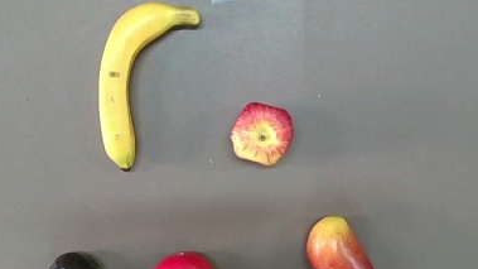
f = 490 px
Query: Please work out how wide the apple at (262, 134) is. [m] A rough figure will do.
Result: 0.06 metres
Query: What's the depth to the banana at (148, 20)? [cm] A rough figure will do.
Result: 51 centimetres
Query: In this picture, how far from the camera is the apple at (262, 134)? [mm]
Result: 505 millimetres
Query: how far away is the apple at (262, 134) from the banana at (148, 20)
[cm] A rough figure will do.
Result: 17 centimetres
